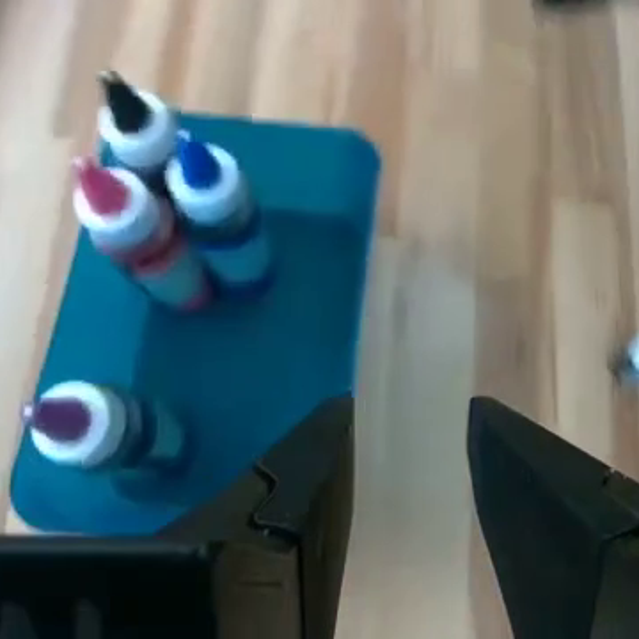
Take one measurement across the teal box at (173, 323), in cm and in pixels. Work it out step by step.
True size ≈ 15.8 cm
Edge pixels: (65, 292), (352, 374)
Size in the image = sqrt((352 - 65)^2 + (374 - 292)^2) = 298 px
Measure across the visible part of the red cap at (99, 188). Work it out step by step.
True size ≈ 2.3 cm
Edge pixels: (72, 161), (121, 210)
Size in the image = sqrt((121 - 72)^2 + (210 - 161)^2) = 69 px
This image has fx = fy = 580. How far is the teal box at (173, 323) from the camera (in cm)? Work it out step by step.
Distance from the camera = focal length * true size / size in the image = 580 * 15.8 / 298 = 30.8 cm
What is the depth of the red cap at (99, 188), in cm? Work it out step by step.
Distance from the camera = focal length * true size / size in the image = 580 * 2.3 / 69 = 19.3 cm
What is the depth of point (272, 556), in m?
0.044
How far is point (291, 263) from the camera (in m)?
0.313
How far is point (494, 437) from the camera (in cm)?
9.0
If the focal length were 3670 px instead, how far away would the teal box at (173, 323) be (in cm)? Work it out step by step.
Distance from the camera = focal length * true size / size in the image = 3670 * 15.8 / 298 = 194.6 cm
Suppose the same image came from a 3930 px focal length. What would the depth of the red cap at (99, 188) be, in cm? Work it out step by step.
Distance from the camera = focal length * true size / size in the image = 3930 * 2.3 / 69 = 131.0 cm
